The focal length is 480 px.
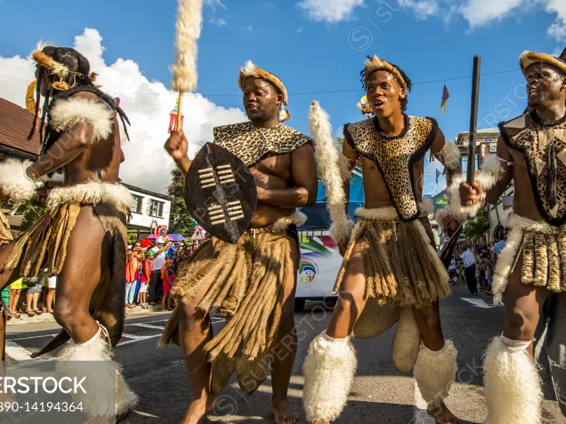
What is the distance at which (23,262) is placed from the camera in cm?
271

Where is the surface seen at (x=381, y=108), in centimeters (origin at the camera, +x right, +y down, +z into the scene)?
(61, -64, 295)

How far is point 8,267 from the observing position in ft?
8.79

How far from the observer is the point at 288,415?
2.76 m

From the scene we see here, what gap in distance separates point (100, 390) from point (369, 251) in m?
1.70

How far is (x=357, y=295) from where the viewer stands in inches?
101

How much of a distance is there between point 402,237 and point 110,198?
175cm

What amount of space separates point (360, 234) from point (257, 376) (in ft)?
3.51

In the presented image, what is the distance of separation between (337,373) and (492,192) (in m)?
1.33

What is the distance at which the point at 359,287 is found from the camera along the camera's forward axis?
8.54 feet

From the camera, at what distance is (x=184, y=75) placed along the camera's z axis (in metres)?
2.80

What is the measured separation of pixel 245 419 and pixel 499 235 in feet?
47.4

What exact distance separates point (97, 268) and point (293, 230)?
1.21 m

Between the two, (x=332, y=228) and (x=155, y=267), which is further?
(x=155, y=267)

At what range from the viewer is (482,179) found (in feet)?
8.65

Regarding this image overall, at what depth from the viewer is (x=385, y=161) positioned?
9.67 ft

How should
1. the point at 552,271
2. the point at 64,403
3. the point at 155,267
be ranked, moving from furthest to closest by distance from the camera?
the point at 155,267 → the point at 64,403 → the point at 552,271

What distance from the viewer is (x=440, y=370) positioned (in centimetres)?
279

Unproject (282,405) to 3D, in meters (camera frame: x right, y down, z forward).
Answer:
(0.00, 1.16, 2.82)

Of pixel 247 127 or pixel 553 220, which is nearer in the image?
pixel 553 220

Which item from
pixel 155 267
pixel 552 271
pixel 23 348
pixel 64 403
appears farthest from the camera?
pixel 155 267

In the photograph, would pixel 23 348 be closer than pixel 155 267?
Yes

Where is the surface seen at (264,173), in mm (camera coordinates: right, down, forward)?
(-116, -248, 3047)
